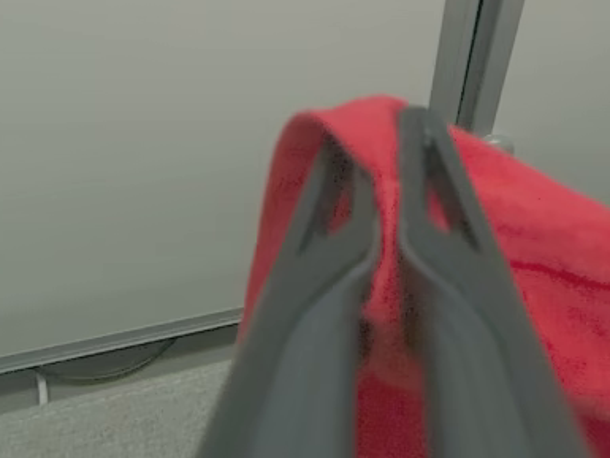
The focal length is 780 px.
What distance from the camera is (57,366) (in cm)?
69.5

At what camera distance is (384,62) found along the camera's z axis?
1.751ft

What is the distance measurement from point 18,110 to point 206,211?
0.156 metres

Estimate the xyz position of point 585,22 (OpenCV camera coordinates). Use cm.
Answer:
(20.8, -15.1, 54.2)

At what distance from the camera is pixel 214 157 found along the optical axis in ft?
1.858

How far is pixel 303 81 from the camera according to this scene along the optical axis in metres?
0.533

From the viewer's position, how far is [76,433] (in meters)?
0.338

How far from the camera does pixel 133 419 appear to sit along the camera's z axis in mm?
342

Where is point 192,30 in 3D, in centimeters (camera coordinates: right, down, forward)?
(-7.1, -12.5, 48.7)

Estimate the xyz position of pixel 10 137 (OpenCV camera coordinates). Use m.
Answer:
(-0.188, -0.061, 0.521)

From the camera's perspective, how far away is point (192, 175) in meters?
0.573

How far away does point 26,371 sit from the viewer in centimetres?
69.0

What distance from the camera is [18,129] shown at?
516 millimetres
